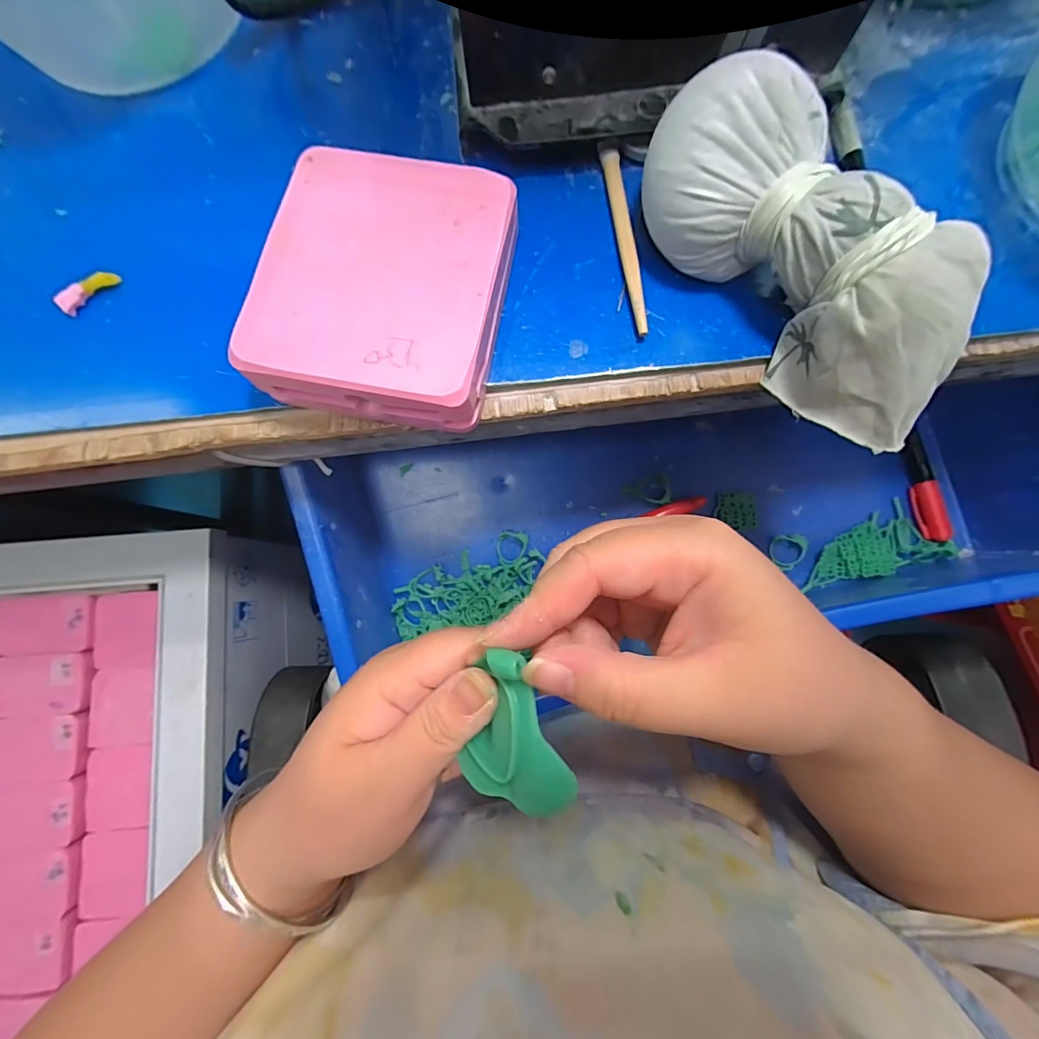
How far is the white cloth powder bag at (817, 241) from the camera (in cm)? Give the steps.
Edges: (661, 120), (948, 377)
Real size ≈ 13.8 cm
Size in pixels = √((948 − 661)² + (377 − 120)²) = 385 px
Focal length ≈ 440 px
Distance from the camera = focal length × real size / size in pixels = 440 × 13.8 / 385 = 15.8 cm
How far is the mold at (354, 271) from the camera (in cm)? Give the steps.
Edges: (403, 157), (350, 416)
Real size ≈ 10.3 cm
Size in pixels = √((403 − 350)² + (416 − 157)²) = 264 px
Distance from the camera = focal length × real size / size in pixels = 440 × 10.3 / 264 = 17.2 cm
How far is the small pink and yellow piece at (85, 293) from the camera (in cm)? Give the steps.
Edges: (61, 312), (116, 273)
Real size ≈ 2.8 cm
Size in pixels = √((116 − 61)² + (312 − 273)²) = 67 px
Distance from the camera = focal length × real size / size in pixels = 440 × 2.8 / 67 = 18.4 cm
